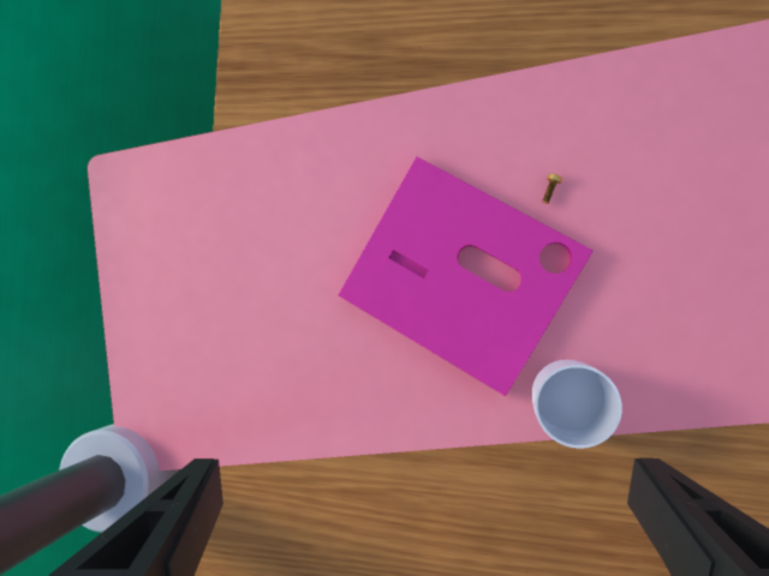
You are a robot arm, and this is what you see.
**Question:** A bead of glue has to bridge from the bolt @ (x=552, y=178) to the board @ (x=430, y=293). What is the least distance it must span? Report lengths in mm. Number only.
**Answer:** 16

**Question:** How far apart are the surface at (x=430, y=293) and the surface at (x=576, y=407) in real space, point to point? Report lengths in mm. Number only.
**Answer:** 142

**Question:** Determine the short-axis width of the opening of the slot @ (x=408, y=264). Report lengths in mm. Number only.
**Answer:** 8

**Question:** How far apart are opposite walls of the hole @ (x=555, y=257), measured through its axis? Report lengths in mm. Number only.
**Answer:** 24

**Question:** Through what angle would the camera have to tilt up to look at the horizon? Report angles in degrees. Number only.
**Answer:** 79

